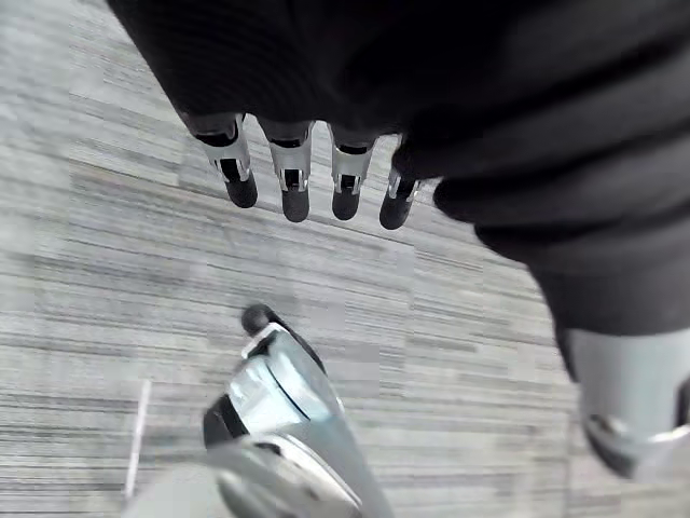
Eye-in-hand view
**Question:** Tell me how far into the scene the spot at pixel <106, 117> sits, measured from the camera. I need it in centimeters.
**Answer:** 51.9 centimeters.

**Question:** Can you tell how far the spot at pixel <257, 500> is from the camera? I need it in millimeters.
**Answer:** 187 millimeters.

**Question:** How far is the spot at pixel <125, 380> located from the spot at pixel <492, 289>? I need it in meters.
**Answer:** 0.785 meters.

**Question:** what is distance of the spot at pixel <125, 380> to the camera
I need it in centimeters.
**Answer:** 50.6 centimeters.

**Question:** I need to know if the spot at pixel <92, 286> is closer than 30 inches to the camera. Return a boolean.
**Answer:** True

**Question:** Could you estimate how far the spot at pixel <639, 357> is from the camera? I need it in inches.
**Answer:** 3.6 inches.

